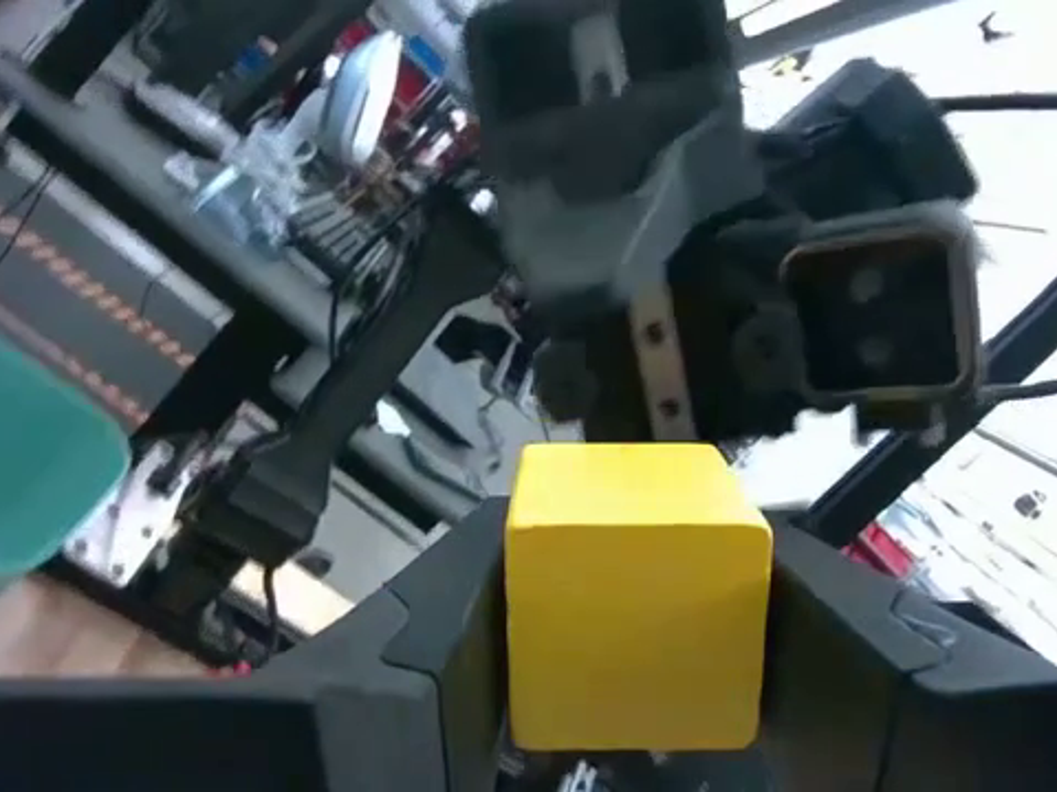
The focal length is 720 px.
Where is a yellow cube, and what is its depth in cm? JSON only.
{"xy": [635, 526], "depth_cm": 7.6}
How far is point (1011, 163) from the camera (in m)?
3.512
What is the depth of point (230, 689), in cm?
3.5
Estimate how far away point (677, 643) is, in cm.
7.9
